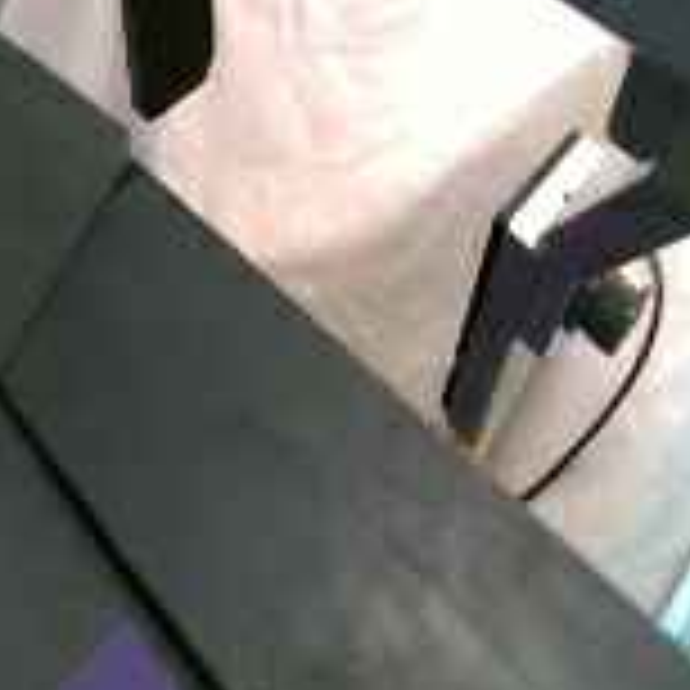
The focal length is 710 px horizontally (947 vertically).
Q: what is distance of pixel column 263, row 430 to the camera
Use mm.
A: Around 469 millimeters.
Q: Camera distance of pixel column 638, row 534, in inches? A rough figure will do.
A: Around 20 inches.
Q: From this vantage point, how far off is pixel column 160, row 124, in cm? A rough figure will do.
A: Around 72 centimeters.
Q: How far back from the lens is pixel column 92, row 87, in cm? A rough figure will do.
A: Around 81 centimeters.
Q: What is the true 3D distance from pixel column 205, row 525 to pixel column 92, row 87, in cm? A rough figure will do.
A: Around 54 centimeters.
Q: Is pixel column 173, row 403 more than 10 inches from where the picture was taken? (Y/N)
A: Y.
